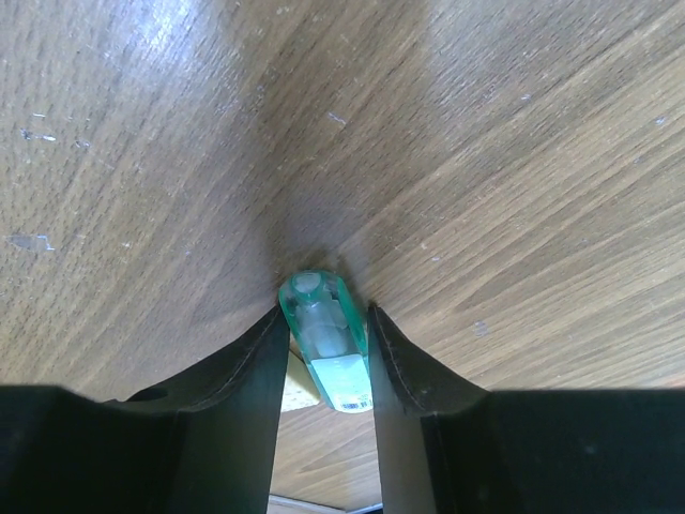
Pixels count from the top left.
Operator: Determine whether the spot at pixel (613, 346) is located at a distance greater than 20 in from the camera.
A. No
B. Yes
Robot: A.
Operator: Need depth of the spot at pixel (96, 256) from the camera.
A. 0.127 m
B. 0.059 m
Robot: A.
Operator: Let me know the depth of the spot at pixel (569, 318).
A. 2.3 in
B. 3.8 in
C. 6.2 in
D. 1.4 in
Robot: C.
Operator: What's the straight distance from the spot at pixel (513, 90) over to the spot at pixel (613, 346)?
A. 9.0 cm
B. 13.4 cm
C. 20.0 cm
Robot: B.
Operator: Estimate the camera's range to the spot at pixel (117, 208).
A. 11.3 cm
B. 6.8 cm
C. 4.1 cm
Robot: A.
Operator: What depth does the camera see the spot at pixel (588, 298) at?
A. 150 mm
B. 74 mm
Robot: A.
